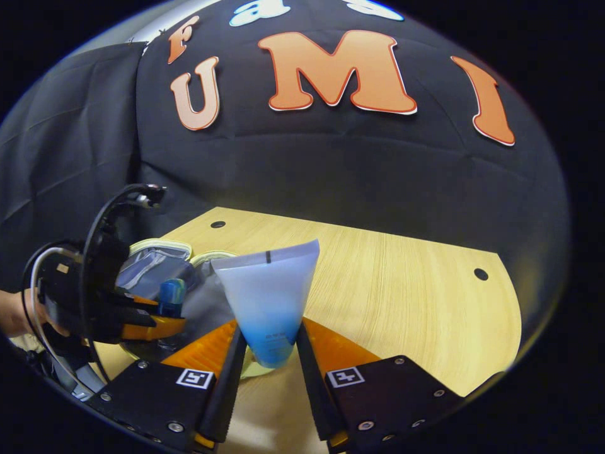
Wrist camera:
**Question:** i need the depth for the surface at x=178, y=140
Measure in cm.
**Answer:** about 60.3 centimeters

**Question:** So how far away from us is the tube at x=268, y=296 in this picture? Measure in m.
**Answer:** about 0.089 meters

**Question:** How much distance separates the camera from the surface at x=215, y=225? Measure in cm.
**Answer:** about 64.4 centimeters

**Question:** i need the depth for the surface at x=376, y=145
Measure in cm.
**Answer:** about 42.1 centimeters

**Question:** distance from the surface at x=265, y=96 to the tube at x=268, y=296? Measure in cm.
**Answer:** about 54.8 centimeters

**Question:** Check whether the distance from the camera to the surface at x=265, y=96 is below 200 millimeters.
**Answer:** no

